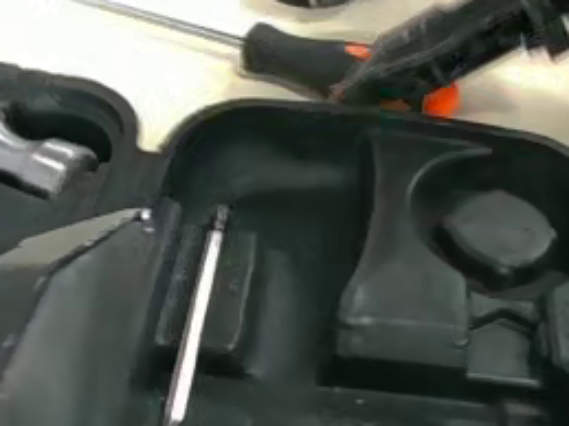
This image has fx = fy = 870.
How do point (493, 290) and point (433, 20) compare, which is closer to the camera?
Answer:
point (493, 290)
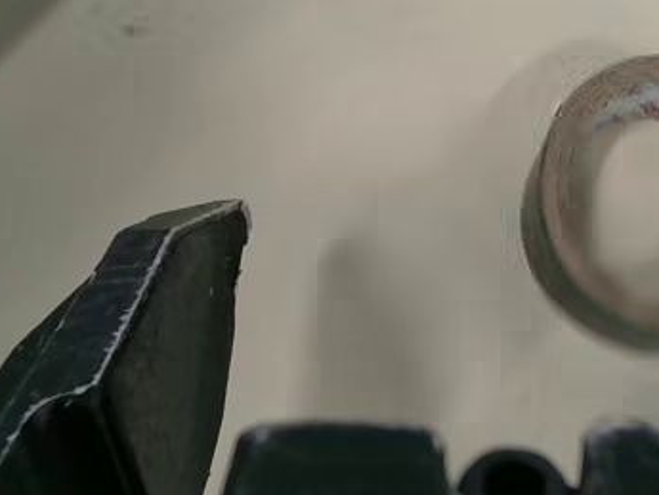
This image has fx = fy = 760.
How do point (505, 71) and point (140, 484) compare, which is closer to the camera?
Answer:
point (140, 484)
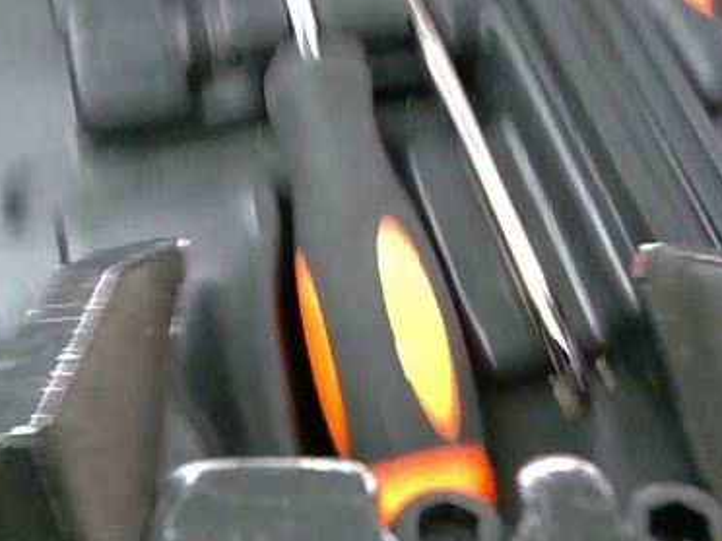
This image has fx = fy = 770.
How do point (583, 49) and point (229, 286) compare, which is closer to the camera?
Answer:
point (229, 286)
